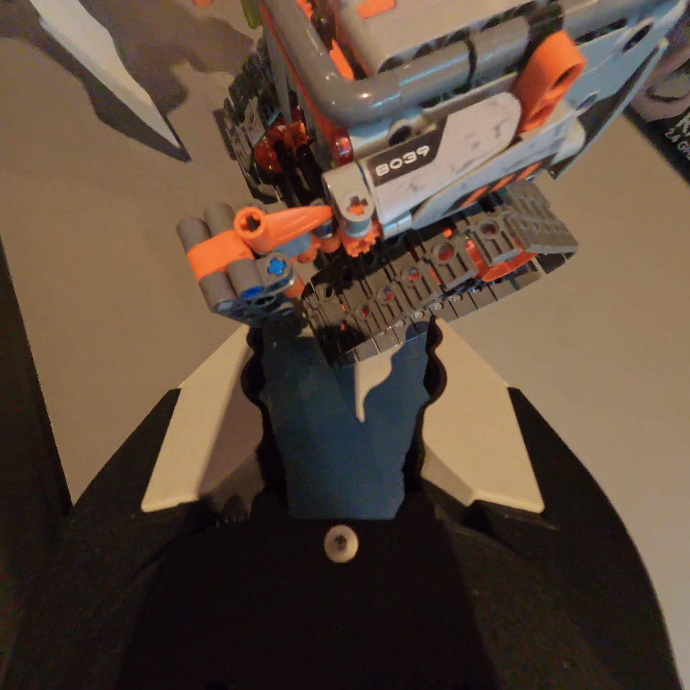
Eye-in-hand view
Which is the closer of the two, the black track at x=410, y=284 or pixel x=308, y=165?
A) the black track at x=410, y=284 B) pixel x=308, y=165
A
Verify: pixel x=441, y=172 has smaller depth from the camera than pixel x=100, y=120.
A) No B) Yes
B
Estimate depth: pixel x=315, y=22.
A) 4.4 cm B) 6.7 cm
B
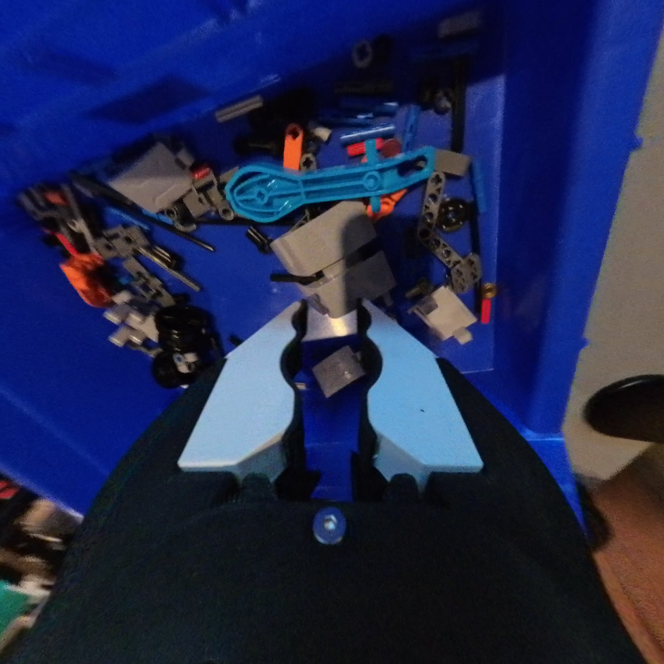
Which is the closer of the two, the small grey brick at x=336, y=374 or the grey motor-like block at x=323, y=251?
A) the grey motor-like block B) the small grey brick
A
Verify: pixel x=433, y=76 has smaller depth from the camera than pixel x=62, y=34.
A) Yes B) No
B
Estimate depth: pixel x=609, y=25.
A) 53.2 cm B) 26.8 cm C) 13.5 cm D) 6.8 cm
D
